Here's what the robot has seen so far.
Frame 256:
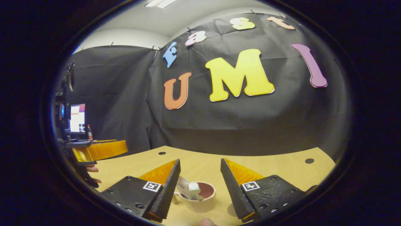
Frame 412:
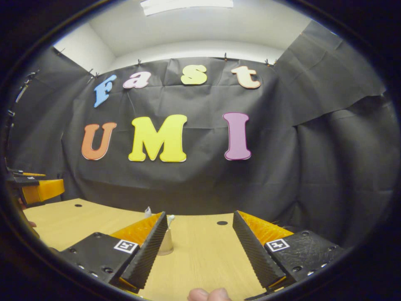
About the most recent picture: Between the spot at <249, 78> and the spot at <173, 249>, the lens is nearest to the spot at <173, 249>.
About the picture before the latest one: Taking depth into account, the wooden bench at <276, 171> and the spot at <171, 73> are 41.9 inches apart.
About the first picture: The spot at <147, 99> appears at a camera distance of 38.7 inches.
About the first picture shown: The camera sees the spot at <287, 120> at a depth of 12.9 inches.
